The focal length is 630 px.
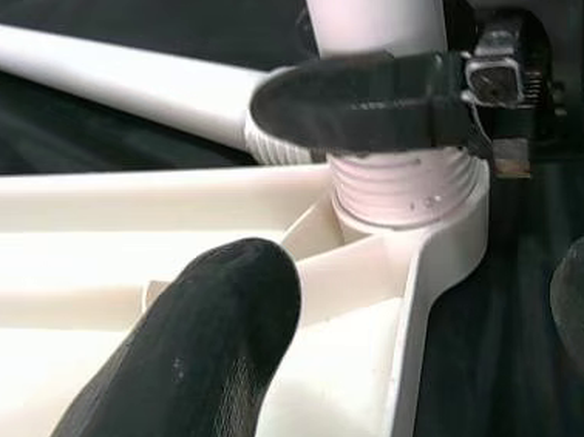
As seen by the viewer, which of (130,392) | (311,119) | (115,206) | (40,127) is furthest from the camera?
(40,127)

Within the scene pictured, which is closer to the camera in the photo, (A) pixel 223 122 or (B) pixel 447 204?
(B) pixel 447 204

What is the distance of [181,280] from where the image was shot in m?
0.086

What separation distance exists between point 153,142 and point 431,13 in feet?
0.644

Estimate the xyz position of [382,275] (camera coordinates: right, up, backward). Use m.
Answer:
(0.030, -0.019, -0.205)

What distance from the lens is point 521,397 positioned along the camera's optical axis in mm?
192

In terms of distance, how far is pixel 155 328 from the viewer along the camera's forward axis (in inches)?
2.87

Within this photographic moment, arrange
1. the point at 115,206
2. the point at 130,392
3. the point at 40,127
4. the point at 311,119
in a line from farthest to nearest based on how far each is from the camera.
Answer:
the point at 40,127, the point at 115,206, the point at 311,119, the point at 130,392

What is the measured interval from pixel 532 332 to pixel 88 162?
23.2 cm

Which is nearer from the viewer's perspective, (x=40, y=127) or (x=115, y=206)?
(x=115, y=206)

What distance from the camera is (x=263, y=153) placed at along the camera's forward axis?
0.257 metres

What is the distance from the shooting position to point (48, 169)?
1.103 ft

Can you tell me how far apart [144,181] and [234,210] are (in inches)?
1.47

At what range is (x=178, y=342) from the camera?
6.9 centimetres

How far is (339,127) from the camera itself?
173 mm

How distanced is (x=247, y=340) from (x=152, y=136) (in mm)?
269

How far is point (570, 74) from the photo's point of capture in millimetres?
141

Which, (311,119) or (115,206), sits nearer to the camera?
(311,119)

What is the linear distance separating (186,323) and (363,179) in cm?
12.9

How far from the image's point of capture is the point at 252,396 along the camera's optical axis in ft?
0.262

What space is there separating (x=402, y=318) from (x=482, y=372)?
0.133ft

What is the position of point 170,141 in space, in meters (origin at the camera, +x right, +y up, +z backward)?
(-0.060, 0.039, -0.325)

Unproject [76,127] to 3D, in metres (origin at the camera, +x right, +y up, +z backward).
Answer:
(-0.115, 0.049, -0.357)
